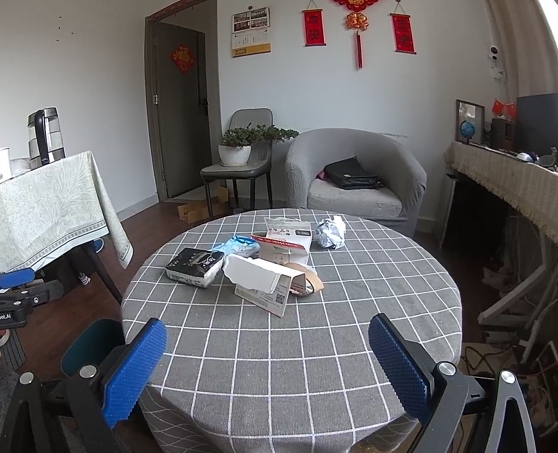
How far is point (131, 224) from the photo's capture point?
1.93 metres

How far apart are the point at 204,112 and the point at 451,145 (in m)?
2.65

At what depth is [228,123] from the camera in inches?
74.06

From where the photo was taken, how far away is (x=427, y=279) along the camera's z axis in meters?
0.32

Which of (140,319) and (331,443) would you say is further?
(140,319)

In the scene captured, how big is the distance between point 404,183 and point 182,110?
2402 millimetres

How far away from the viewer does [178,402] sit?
163 millimetres

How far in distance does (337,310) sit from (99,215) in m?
0.76

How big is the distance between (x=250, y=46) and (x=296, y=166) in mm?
1223

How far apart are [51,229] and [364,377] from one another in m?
0.83

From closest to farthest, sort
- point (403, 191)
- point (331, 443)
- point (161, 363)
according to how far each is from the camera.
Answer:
point (331, 443) → point (161, 363) → point (403, 191)

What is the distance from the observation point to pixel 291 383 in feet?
0.61

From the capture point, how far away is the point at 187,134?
261.6 centimetres

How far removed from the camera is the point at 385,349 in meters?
0.09

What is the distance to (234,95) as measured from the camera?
1771 mm

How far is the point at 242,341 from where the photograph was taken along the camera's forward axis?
235 millimetres

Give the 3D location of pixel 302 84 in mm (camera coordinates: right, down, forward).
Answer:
(175, -1014, 1581)

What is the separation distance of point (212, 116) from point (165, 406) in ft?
10.41

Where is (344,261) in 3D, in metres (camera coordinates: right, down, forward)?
(0.100, 0.052, 0.375)

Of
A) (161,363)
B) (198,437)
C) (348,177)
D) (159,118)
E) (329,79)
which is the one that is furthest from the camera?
(159,118)

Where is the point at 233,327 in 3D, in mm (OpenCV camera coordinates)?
(-48, 109, 252)

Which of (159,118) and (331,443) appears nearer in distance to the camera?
(331,443)

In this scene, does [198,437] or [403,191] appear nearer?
[198,437]
